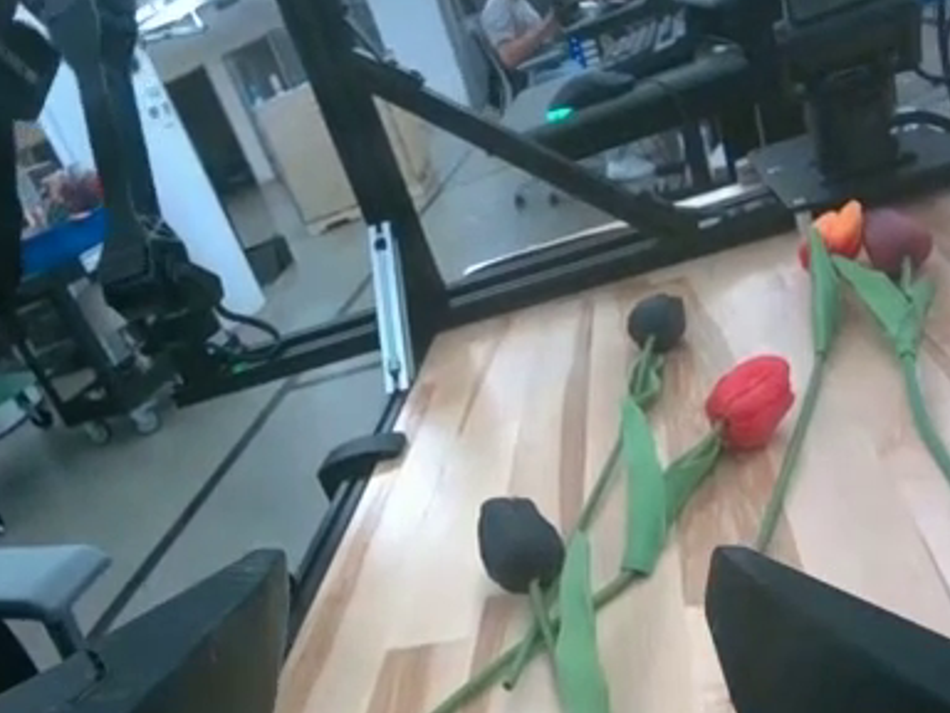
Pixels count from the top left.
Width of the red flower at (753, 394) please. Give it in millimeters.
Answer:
44 millimeters
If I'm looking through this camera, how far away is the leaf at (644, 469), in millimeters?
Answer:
373 millimeters
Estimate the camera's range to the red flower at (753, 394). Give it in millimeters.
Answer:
380 millimeters
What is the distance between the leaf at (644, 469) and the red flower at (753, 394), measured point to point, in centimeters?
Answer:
6.4 centimeters
